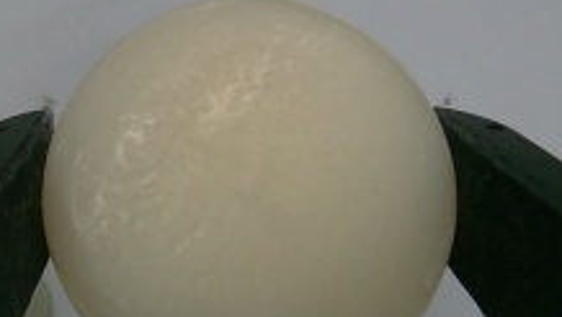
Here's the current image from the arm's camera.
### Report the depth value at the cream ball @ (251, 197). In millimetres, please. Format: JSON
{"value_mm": 76}

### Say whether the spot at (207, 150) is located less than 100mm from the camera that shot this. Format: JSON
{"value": true}

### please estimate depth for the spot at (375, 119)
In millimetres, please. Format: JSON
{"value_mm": 82}

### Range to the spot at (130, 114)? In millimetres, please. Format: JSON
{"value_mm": 78}

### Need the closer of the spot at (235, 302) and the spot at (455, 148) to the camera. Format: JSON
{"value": "spot at (235, 302)"}

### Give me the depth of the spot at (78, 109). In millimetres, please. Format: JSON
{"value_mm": 82}

